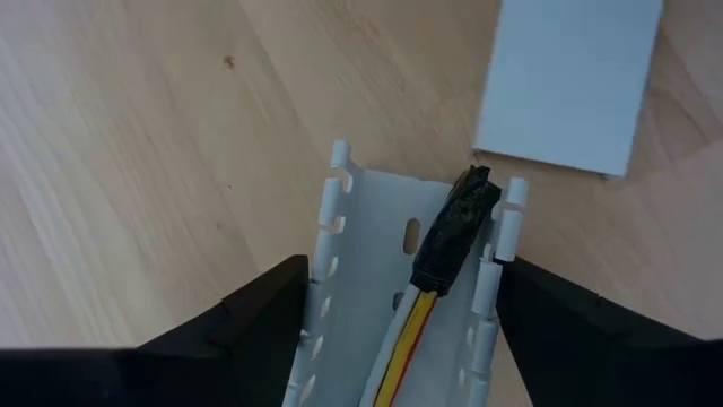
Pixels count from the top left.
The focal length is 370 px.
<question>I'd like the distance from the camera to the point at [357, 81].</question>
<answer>Roughly 0.141m.</answer>
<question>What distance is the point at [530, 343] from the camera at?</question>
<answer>I'd say 0.084m.</answer>
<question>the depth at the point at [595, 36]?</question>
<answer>Its depth is about 0.128m.</answer>
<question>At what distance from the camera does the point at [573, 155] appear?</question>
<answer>Close to 0.128m.</answer>
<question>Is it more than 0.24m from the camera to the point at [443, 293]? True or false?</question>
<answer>False.</answer>
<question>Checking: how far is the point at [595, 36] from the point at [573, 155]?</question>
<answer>Best guess: 0.043m.</answer>
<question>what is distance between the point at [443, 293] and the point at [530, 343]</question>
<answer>It comes to 0.031m.</answer>
